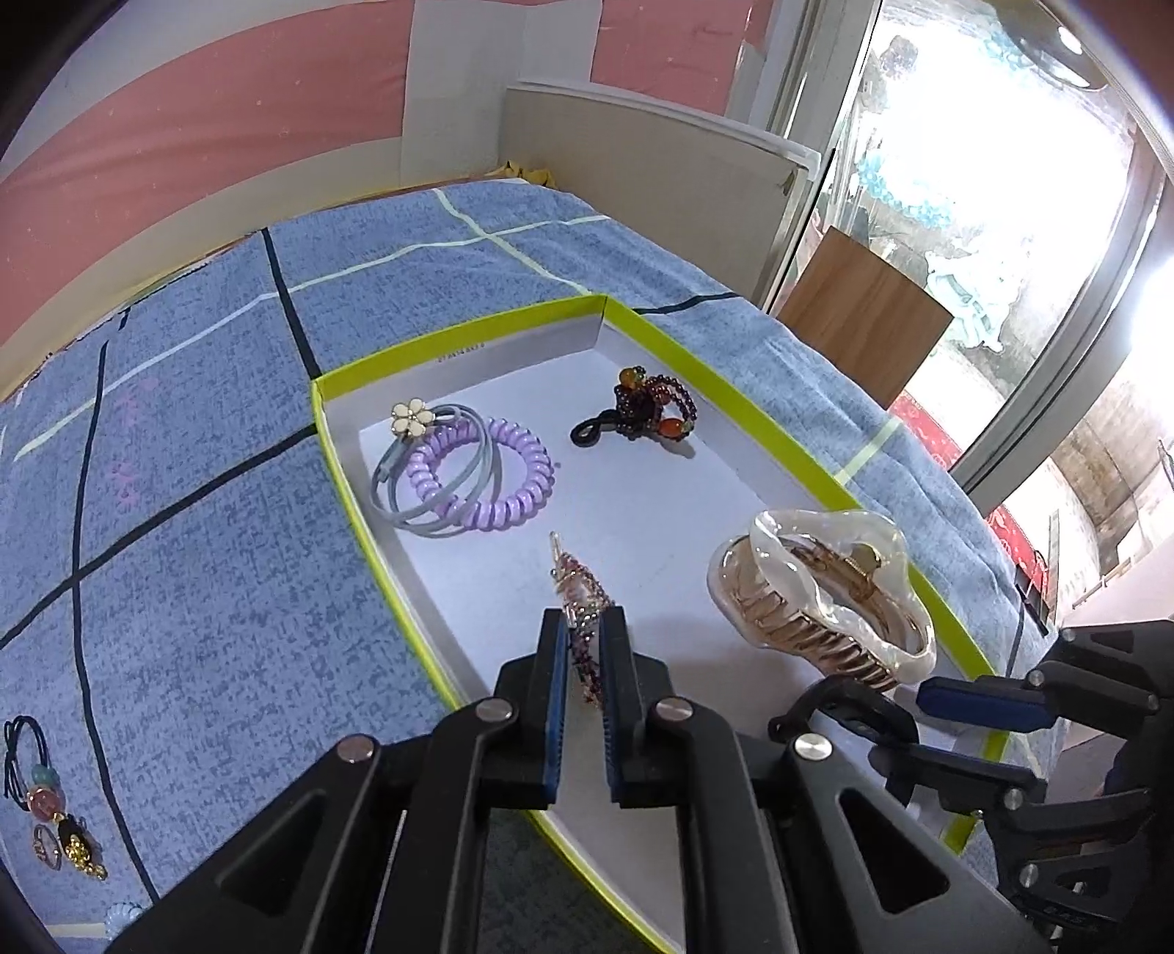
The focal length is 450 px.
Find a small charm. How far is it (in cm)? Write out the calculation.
Pixel: (642, 398)
Opposite edges: (630, 366), (634, 439)
Span in pixels = √((634 − 630)² + (439 − 366)²) = 73 px
True span ≈ 3.2 cm
Distance from the camera = focal length × true span / span in pixels = 450 × 3.2 / 73 = 19.7 cm
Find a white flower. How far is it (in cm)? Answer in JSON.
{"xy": [409, 419], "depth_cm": 15.8}
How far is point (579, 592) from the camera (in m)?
0.140
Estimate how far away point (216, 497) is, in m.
0.145
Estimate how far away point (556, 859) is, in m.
0.098
